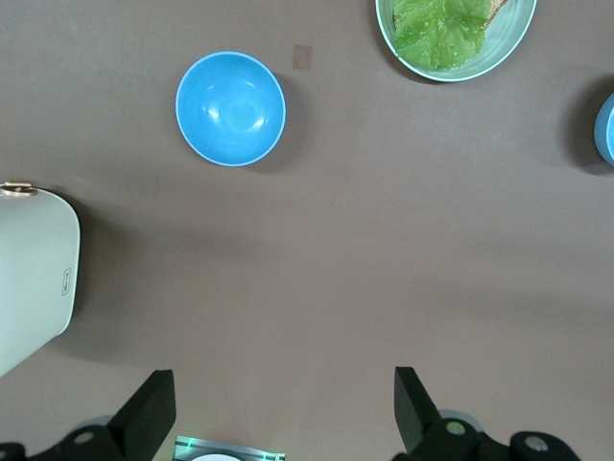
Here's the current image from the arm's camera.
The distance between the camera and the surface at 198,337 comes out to 59.7 centimetres.
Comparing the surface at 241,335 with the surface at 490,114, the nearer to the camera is the surface at 490,114.
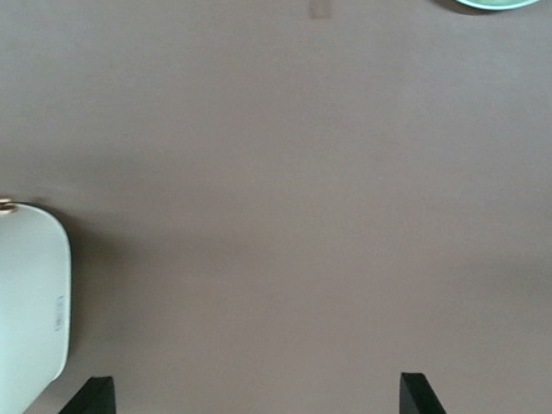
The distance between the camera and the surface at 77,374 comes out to 62.4 centimetres.
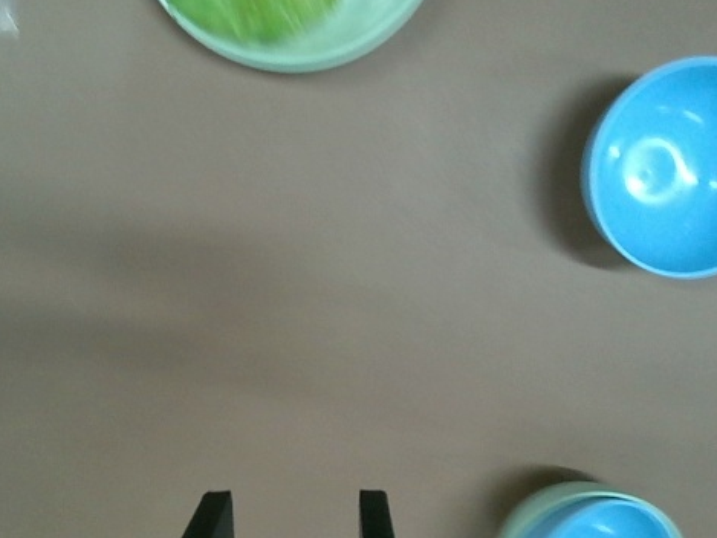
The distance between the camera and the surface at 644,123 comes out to 41.1 centimetres.
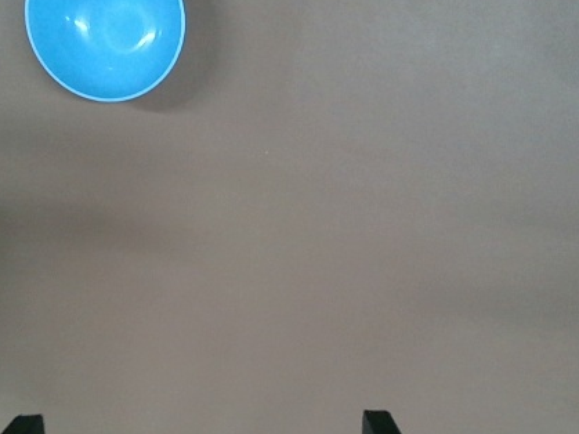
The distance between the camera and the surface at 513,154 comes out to 55.9 centimetres.
